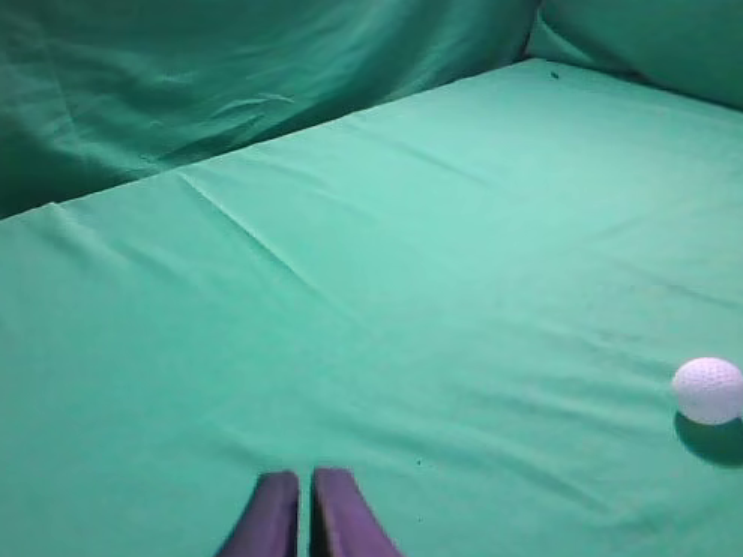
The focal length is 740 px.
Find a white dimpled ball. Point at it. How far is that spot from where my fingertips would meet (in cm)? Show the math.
Where the fingertips would meet: at (308, 526), depth ≈ 12.0 cm
White dimpled ball: at (709, 386), depth ≈ 42.3 cm
Ahead = object depth - fingertip depth = 42.3 - 12.0 = 30.3 cm
Right of the fingertips ≈ 23.3 cm
Down from the fingertips ≈ -0.1 cm
Distance = √(ahead² + right² + down²) = √(30.3² + 23.3² + (-0.1)²) = 38.2 cm
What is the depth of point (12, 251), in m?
0.66
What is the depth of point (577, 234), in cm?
62.2
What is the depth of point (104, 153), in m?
0.75
